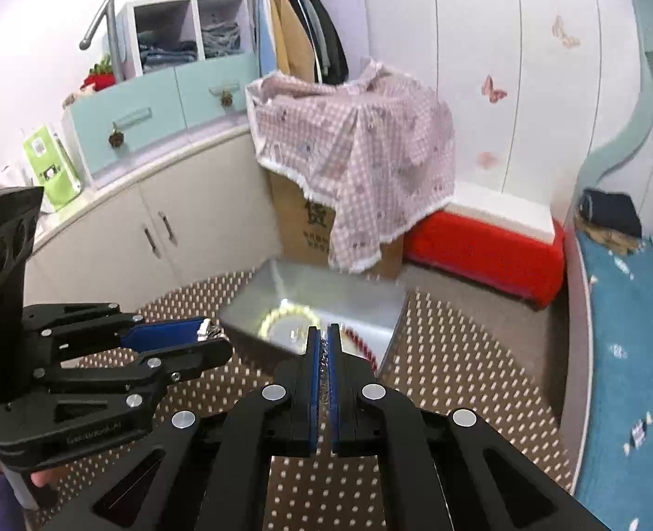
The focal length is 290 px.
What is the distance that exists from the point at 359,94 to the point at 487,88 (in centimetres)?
61.0

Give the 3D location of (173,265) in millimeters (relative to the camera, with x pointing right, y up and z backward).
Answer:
(-509, 1, -864)

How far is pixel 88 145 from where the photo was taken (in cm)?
56.4

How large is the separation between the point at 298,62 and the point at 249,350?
1.189m

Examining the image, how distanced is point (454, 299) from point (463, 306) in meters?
0.056

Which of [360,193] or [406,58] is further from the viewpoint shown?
[406,58]

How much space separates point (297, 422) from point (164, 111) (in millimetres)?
1008

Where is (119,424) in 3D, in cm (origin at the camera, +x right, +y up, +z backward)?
(-7.4, -5.7, -7.1)

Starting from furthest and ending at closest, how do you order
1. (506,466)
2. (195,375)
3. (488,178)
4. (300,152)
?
1. (488,178)
2. (300,152)
3. (195,375)
4. (506,466)

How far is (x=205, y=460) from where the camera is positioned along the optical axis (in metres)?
0.060

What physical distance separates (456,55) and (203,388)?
4.924ft

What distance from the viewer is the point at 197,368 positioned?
0.125m

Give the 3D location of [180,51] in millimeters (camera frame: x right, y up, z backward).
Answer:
(-494, 738, -689)

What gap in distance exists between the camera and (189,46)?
70.5cm

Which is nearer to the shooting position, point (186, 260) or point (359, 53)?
point (186, 260)

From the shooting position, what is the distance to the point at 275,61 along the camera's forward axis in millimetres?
916

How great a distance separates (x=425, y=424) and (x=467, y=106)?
4.783 ft

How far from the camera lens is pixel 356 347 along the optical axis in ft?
0.873

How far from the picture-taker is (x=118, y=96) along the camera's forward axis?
57.6 cm

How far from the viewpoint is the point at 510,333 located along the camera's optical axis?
1037mm

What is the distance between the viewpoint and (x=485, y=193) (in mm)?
1212

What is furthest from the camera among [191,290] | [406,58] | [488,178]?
[488,178]

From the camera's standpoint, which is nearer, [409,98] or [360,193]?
[360,193]
